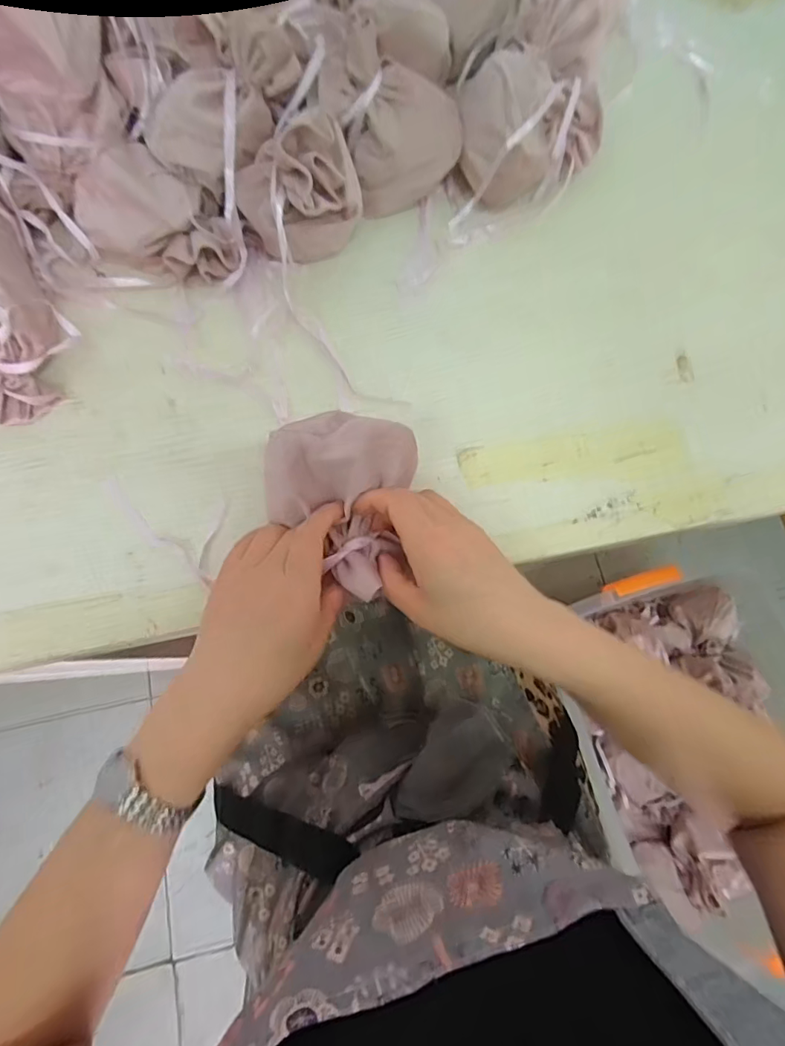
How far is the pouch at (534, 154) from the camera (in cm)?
43.3
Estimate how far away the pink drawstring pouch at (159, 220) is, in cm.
40.3
